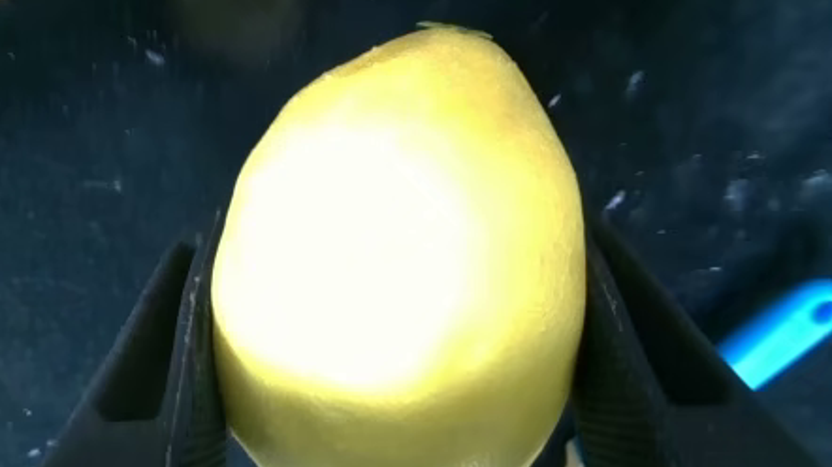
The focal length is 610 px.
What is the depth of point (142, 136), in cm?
13.3
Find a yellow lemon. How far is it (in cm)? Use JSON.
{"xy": [398, 268], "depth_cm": 8.4}
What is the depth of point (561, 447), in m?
0.18
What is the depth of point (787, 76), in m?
0.13
